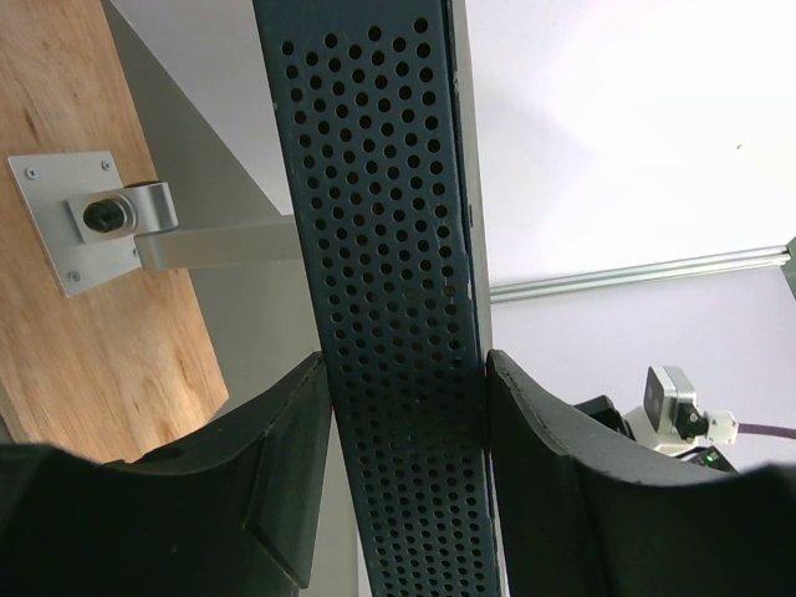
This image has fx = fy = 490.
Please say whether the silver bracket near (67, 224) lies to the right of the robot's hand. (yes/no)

no

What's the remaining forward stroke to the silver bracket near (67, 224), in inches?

7.3 in

